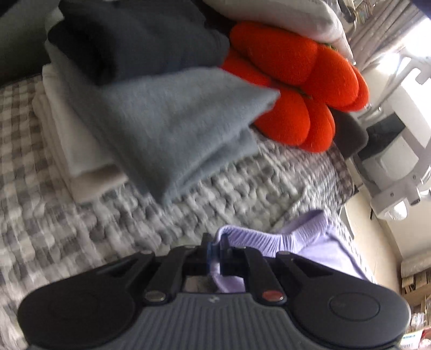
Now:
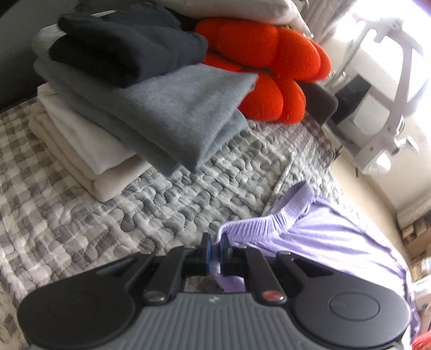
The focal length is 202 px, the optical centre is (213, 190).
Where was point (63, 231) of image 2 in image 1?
[33, 224]
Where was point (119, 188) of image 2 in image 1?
[98, 192]
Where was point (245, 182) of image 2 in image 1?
[243, 212]
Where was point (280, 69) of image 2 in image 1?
[313, 91]
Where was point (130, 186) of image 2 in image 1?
[112, 191]
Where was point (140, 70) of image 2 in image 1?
[117, 67]
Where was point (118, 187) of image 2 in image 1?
[96, 190]
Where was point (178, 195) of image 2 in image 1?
[161, 213]
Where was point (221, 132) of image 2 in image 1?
[214, 157]
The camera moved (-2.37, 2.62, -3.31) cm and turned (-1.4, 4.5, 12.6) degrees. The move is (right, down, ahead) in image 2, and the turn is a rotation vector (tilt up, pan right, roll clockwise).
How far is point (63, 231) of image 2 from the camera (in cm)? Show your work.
In image 1: (33, 224)
Lens distortion: too large to triangulate
Depth ≈ 15.2 cm
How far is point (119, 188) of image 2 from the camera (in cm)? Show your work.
In image 1: (98, 192)
Lens distortion: too large to triangulate
Depth ≈ 19.3 cm
